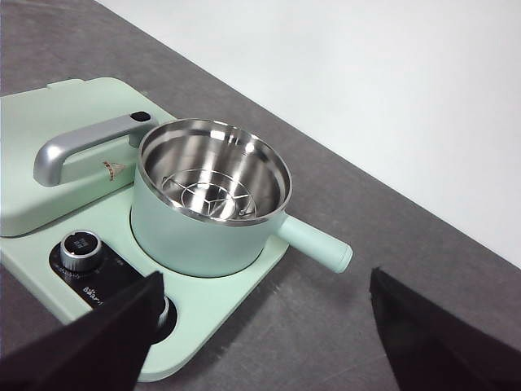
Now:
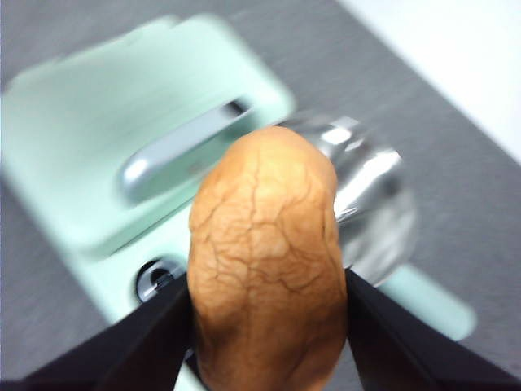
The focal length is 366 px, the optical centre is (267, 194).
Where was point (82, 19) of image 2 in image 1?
[8, 90]
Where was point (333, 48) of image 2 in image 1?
[230, 114]
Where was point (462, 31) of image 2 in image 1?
[323, 94]
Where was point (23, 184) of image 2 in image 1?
out of view
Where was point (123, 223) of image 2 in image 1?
[43, 200]
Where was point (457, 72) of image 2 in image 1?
[327, 125]
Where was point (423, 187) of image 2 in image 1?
[316, 203]
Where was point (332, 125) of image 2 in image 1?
[222, 123]
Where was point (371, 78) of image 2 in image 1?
[263, 133]
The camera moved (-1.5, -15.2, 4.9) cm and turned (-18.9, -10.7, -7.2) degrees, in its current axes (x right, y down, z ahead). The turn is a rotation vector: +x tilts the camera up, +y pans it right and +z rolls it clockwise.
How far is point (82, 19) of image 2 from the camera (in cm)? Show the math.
Match in image 1: (8, 90)
Lens distortion: small
With the camera's turn undone = (8, 90) rotated by (18.9, 10.7, 7.2) degrees = (89, -70)
Disparity in y = -70 - 19 = -89 px
Pixels from centre = -70 - 194 = -264 px
Depth = (focal length * move down - pixels from centre * move ahead) / disparity = (366 * (-15.2) - (-264) * 4.9) / (-89) = (-5563.2 - (-1293.6)) / (-89) = -4269.6 / (-89) = 48.0 cm
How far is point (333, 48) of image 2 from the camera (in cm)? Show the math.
Match in image 1: (230, 114)
Lens distortion: small
With the camera's turn undone = (230, 114) rotated by (18.9, 10.7, 7.2) degrees = (319, -28)
Disparity in y = -28 - 48 = -76 px
Pixels from centre = -28 - 194 = -222 px
Depth = (focal length * move down - pixels from centre * move ahead) / disparity = (366 * (-15.2) - (-222) * 4.9) / (-76) = (-5563.2 - (-1087.8)) / (-76) = -4475.4 / (-76) = 58.9 cm
